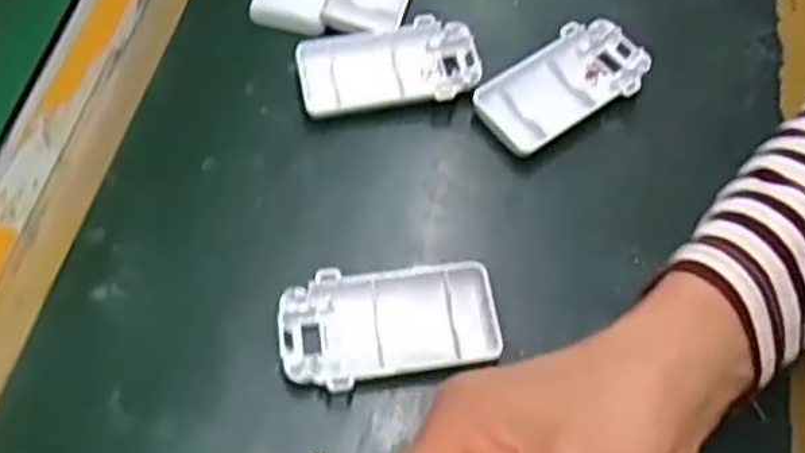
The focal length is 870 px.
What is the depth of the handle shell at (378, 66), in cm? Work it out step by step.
Endpoints: (298, 80), (478, 50)
Actual span ≈ 9.7 cm
Apparent span = √((478 − 298)² + (80 − 50)²) = 182 px
Distance from the camera = focal length × actual span ÷ apparent span = 870 × 9.7 ÷ 182 = 46.4 cm
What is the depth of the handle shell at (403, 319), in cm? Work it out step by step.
Endpoints: (277, 344), (494, 298)
Actual span ≈ 9.8 cm
Apparent span = √((494 − 277)² + (344 − 298)²) = 222 px
Distance from the camera = focal length × actual span ÷ apparent span = 870 × 9.8 ÷ 222 = 38.4 cm
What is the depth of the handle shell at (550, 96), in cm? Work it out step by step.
Endpoints: (494, 137), (630, 39)
Actual span ≈ 8.9 cm
Apparent span = √((630 − 494)² + (137 − 39)²) = 168 px
Distance from the camera = focal length × actual span ÷ apparent span = 870 × 8.9 ÷ 168 = 46.1 cm
